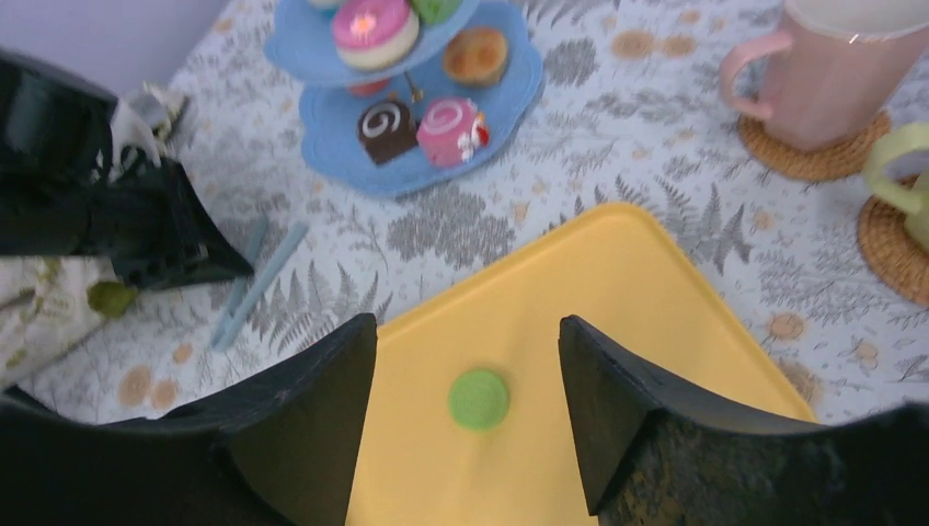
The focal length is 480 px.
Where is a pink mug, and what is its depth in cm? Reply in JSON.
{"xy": [843, 48], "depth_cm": 25.7}
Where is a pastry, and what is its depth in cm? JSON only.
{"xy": [452, 134], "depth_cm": 40.6}
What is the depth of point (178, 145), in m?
0.588
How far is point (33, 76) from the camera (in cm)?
25.6
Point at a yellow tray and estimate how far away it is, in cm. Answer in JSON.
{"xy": [443, 476], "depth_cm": 33.3}
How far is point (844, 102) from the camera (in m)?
0.288
